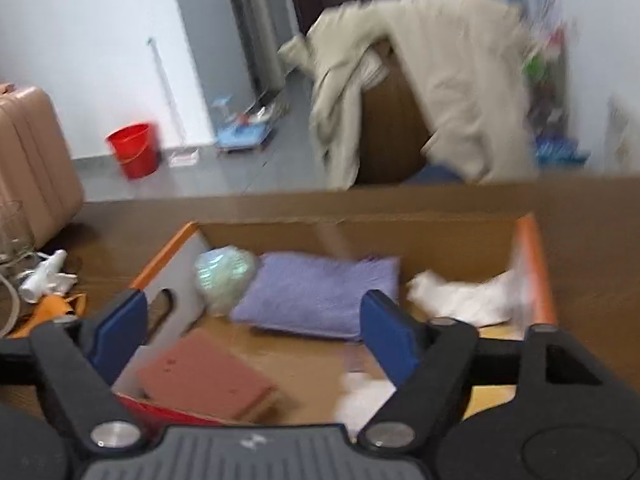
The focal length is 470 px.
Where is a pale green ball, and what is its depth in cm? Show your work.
Position in the image: (223, 271)
Opposite edges: (205, 302), (237, 247)
Size in the image = √((237 - 205)² + (302 - 247)²) = 64 px
Physical size ≈ 5.9 cm
Depth = focal length · physical size / size in the image = 470 · 5.9 / 64 = 43.3 cm
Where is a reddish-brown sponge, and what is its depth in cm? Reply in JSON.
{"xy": [204, 381], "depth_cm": 32.2}
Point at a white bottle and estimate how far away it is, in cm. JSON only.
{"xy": [43, 274], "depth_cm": 54.1}
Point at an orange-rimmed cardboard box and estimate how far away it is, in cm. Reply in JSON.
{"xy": [532, 262], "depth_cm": 29.6}
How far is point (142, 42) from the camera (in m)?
2.779
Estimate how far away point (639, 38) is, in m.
0.823
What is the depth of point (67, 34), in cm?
290.5
